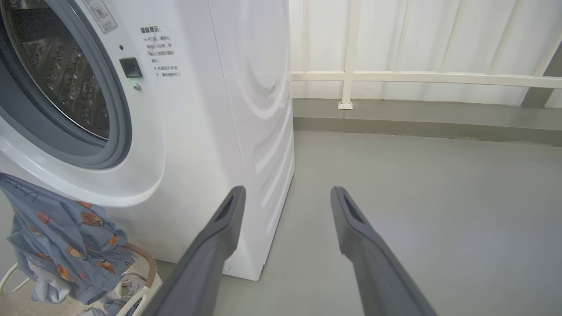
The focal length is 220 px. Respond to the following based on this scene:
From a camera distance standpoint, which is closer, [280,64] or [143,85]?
[143,85]

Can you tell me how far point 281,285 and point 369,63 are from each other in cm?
94.3

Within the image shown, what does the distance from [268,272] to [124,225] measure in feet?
1.044

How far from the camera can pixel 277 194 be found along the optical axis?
0.552 meters

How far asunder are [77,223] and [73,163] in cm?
14.2

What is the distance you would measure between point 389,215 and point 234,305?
1.470ft

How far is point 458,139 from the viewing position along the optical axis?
88.9 centimetres

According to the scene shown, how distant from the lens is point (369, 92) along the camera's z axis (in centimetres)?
109.5

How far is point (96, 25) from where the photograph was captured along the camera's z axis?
0.718 feet

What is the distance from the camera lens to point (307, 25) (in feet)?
3.054

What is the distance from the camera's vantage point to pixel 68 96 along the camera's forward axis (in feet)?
1.431

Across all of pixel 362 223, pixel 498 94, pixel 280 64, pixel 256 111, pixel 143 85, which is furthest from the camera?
pixel 498 94

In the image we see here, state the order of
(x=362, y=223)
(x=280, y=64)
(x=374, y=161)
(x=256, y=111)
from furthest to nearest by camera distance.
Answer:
(x=374, y=161)
(x=280, y=64)
(x=256, y=111)
(x=362, y=223)

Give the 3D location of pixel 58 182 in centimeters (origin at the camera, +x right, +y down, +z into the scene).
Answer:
(-44.5, 5.0, 41.5)

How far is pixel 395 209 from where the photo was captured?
612 millimetres

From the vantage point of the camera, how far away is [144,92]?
25.5 centimetres

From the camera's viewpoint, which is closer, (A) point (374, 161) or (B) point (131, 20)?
(B) point (131, 20)

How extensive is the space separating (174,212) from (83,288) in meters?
0.164

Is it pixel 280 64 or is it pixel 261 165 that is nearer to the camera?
pixel 261 165

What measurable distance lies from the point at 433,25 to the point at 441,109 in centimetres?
36.3

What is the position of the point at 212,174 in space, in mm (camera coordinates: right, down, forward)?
(-88, 23, 282)

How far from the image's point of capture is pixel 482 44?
801 millimetres

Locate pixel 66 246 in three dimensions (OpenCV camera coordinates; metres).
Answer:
(-0.291, 0.122, 0.281)
